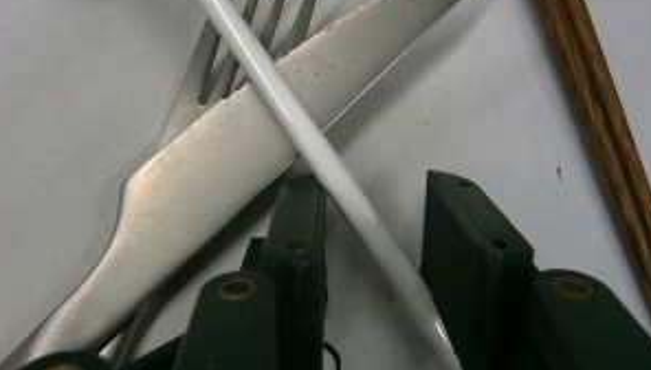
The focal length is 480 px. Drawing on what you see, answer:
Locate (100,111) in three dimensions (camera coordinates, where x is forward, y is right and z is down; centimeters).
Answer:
(11.1, -5.2, -1.7)

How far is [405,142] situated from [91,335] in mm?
81

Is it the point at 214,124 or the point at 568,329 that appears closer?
the point at 568,329

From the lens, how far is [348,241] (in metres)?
0.112

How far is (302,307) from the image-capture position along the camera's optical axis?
6.7 cm

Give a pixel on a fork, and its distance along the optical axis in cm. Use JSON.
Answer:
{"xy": [210, 71], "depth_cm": 11.3}

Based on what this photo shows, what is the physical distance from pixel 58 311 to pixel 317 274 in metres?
0.059

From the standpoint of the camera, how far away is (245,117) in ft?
0.328

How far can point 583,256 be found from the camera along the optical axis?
0.119 m

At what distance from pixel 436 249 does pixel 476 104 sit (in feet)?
0.167

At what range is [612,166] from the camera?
11.9 centimetres

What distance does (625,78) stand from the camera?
12.9cm

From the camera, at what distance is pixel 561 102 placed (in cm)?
12.5

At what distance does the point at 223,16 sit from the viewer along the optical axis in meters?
0.106

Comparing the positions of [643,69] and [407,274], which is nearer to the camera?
[407,274]

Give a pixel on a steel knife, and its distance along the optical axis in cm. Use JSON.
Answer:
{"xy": [234, 166], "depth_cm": 10.0}

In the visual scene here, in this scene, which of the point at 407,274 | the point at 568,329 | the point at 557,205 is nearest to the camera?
the point at 568,329

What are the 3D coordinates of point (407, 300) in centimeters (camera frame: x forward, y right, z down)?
(9.9, 1.7, 2.4)

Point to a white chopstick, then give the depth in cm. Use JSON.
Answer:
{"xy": [276, 95], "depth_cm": 10.0}

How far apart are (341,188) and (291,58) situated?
0.032m
